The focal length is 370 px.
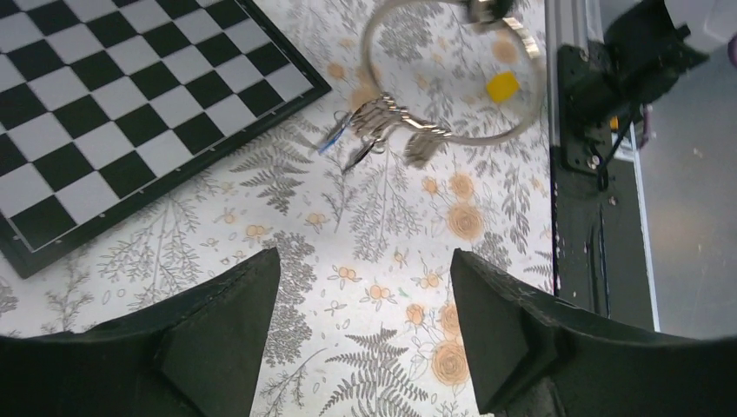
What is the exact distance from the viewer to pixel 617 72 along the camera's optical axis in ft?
1.31

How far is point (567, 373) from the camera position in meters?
0.06

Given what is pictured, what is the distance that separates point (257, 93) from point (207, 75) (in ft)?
0.17

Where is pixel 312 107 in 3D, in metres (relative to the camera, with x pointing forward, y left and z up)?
(0.413, 0.064, 0.116)

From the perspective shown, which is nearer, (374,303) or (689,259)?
(374,303)

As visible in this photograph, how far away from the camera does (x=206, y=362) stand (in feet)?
0.28

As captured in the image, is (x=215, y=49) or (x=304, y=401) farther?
(x=215, y=49)

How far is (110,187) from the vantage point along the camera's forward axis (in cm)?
32.1

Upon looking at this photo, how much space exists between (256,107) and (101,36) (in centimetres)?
16.5

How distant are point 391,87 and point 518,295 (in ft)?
1.28

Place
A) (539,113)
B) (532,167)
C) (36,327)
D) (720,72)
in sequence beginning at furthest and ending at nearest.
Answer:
1. (720,72)
2. (539,113)
3. (532,167)
4. (36,327)

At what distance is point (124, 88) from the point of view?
35.1cm

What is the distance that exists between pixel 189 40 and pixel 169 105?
80mm

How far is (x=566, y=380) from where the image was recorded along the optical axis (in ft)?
0.20

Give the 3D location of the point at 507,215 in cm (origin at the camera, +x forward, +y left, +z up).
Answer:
(42.4, -15.7, -0.3)

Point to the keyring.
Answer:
(486, 139)

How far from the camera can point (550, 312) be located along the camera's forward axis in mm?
83

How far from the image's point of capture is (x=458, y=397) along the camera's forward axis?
1.141 feet
